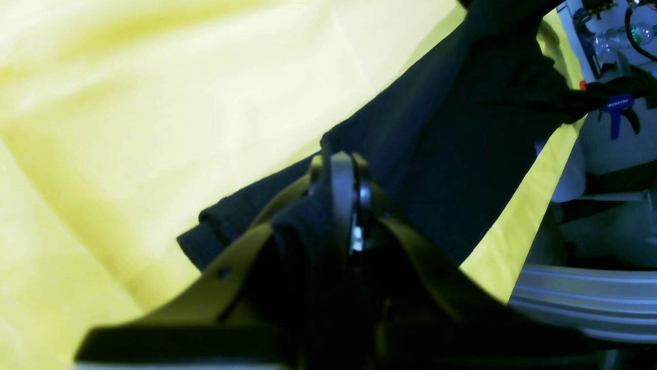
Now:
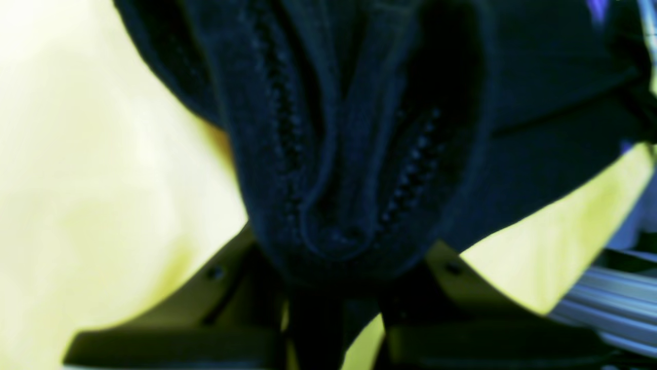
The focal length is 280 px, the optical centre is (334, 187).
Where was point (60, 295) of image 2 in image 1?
out of view
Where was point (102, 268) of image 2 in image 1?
out of view
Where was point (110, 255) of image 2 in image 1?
out of view
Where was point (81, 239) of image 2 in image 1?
out of view
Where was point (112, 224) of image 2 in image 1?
out of view
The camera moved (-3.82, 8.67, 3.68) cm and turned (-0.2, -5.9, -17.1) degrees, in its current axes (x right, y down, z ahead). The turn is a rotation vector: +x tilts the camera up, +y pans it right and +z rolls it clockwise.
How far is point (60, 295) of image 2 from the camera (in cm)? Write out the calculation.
Match in image 1: out of view, so can't triangulate
Depth by eye: about 10.0 cm
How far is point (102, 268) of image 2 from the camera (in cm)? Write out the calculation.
Match in image 1: out of view, so can't triangulate
Depth by eye: about 10.6 cm
